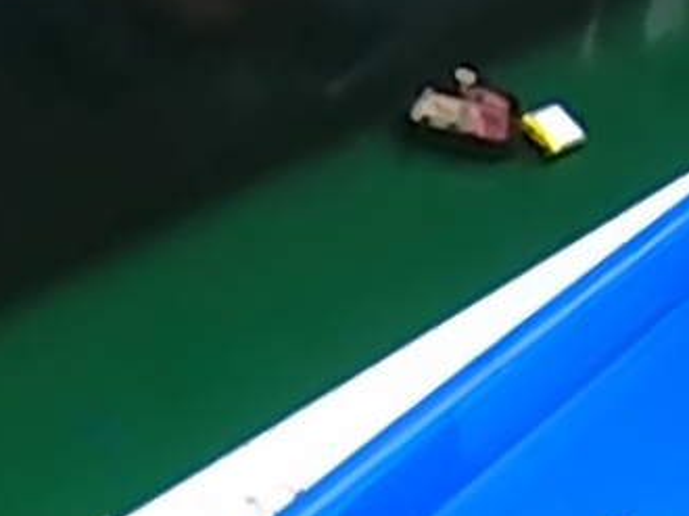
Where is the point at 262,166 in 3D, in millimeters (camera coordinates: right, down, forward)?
(-72, -80, 1324)

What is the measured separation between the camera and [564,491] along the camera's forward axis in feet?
1.448

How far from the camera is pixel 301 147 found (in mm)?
1333

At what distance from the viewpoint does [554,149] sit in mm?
573

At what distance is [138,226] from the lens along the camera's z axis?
1.300m

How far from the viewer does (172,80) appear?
4.235 feet

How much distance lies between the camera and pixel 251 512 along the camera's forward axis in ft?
1.406

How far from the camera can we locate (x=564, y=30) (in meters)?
1.443

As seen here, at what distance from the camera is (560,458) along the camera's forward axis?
1.471 ft

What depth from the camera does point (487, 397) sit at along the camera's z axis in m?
0.441
